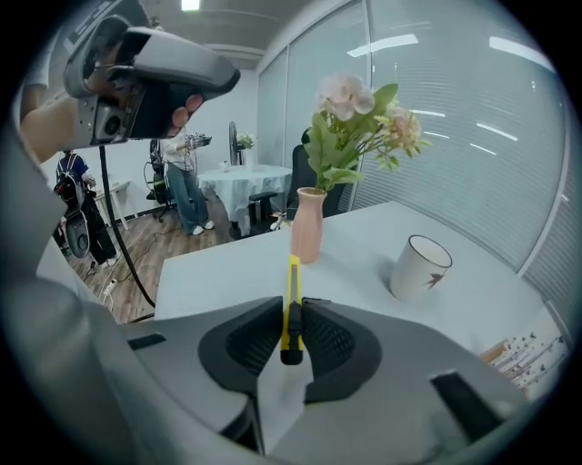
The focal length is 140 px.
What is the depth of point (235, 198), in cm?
101.7
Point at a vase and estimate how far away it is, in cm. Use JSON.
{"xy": [307, 223], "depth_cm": 22.1}
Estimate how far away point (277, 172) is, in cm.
127.7
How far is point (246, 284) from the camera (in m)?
0.211
